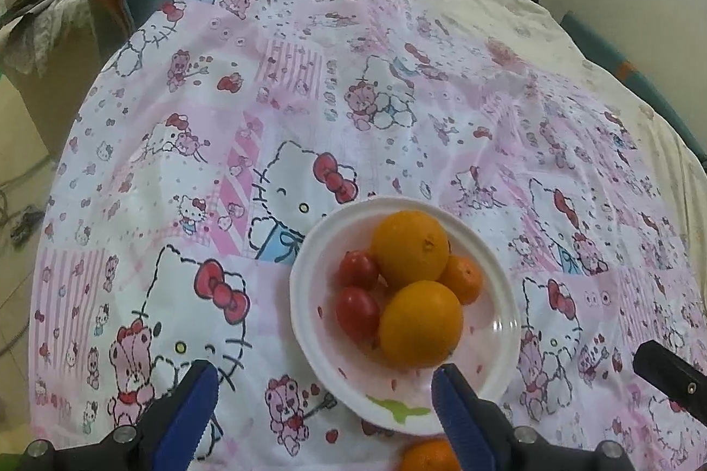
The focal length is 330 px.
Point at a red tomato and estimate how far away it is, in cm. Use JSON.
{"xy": [356, 309], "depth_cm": 23.2}
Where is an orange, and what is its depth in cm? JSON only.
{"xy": [410, 246], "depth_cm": 23.6}
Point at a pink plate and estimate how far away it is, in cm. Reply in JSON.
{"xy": [392, 399], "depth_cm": 22.5}
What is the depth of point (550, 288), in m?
0.286
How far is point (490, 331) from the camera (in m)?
0.264
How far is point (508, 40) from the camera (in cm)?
66.5
